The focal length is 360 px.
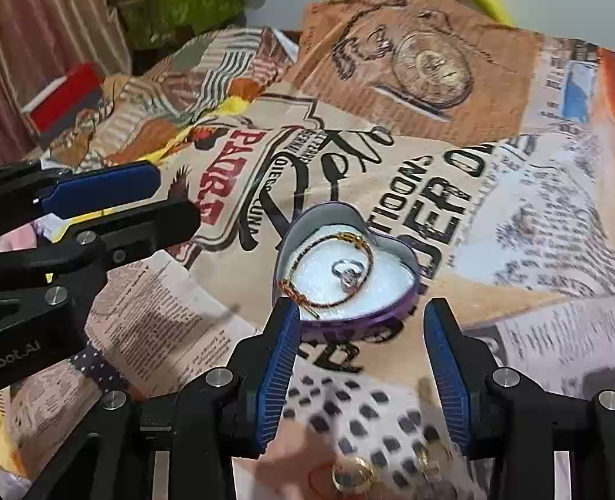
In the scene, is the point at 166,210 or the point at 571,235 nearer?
the point at 166,210

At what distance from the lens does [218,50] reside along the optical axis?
92.0 cm

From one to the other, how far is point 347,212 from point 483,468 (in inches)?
7.73

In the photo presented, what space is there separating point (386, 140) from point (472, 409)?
0.37 metres

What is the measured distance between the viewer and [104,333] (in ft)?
0.87

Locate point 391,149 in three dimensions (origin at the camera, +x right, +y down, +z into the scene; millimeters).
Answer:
(91, -110, 379)

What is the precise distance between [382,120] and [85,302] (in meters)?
0.44

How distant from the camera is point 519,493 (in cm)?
4.3

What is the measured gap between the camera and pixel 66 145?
0.73 metres

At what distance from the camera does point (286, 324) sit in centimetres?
10.8

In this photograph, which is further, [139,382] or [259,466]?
[139,382]

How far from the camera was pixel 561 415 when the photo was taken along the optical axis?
0.06 m

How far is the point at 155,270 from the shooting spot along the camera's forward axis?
290 mm

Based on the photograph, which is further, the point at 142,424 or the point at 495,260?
the point at 495,260

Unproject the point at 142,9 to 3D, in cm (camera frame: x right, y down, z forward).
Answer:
(-75.5, -99.6, 118.9)

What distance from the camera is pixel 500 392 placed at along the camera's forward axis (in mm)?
68

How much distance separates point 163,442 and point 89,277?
53mm

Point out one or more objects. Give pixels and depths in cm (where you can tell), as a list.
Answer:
- silver ring (346, 270)
- gold ring (352, 475)
- red box (67, 95): 89.7 cm
- red-and-gold thread bracelet (354, 237)
- purple heart-shaped tin (309, 219): 27.2 cm
